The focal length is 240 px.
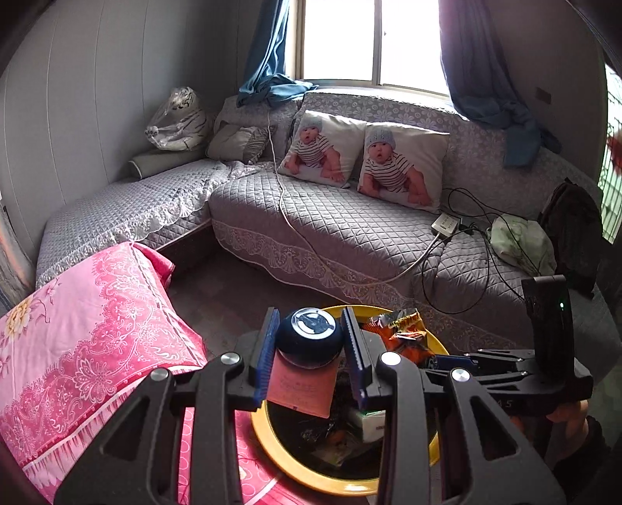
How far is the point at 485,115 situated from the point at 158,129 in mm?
1979

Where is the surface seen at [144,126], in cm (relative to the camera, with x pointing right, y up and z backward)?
(-128.4, 97.4, -132.2)

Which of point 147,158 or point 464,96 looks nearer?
point 464,96

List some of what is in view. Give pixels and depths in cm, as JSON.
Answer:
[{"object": "white power strip", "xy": [445, 223], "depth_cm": 79.3}, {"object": "grey quilted corner sofa", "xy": [331, 225], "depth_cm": 75.6}, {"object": "pink tube", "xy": [301, 389], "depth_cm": 10.5}, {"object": "wrapper", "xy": [404, 330], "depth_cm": 21.0}, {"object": "wrapped tiger toy", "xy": [179, 121], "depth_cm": 136.2}]

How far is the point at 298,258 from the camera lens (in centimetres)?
83.8

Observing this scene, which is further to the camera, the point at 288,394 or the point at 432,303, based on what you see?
the point at 432,303

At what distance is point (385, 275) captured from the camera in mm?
663

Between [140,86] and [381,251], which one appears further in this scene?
[140,86]

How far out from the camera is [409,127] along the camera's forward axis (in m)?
0.91

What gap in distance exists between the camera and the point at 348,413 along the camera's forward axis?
0.999 feet

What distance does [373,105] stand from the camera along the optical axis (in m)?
1.09

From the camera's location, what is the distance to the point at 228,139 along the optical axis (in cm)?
144.3

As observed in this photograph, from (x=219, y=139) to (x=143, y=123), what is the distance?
683 millimetres

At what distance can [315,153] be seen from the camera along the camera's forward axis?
43.03 inches

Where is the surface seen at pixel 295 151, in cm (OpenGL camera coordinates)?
(-8.1, 52.3, -115.9)

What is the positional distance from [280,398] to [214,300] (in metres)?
1.06

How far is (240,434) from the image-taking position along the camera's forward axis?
0.676 feet

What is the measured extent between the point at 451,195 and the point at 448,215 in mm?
195
